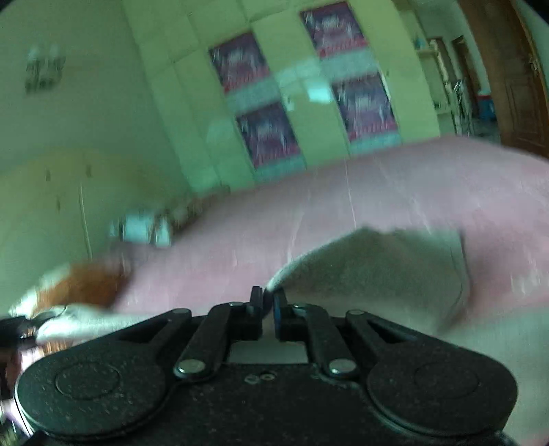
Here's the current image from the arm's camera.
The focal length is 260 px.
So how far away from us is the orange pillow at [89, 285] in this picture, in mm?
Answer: 649
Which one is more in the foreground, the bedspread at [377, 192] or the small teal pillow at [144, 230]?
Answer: bedspread
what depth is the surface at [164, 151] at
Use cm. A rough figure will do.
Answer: 183
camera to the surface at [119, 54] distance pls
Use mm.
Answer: 1387
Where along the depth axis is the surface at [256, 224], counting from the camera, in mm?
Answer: 809
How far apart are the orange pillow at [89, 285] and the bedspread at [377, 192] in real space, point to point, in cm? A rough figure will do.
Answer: 92
